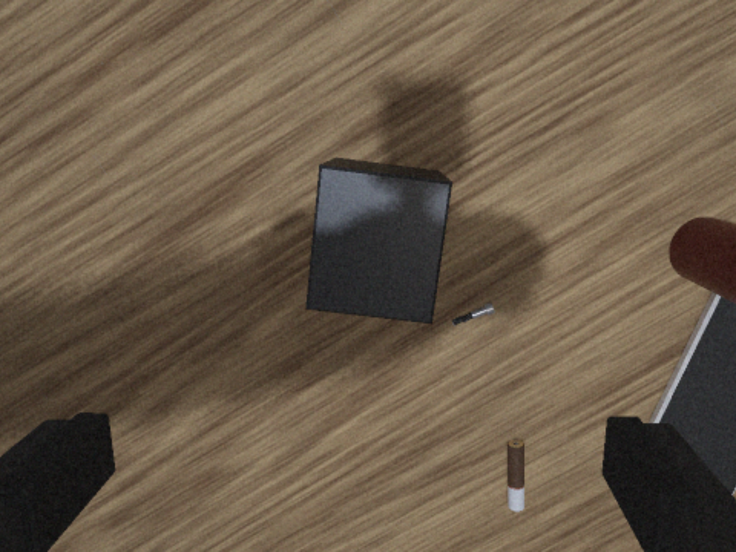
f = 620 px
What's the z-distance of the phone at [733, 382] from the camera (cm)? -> approx. 36 centimeters
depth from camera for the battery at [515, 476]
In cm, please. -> approx. 37 centimeters
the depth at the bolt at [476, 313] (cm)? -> approx. 36 centimeters
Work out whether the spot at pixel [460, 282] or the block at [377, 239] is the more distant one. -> the spot at pixel [460, 282]
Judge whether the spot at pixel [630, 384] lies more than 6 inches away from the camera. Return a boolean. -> true
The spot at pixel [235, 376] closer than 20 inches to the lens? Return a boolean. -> true
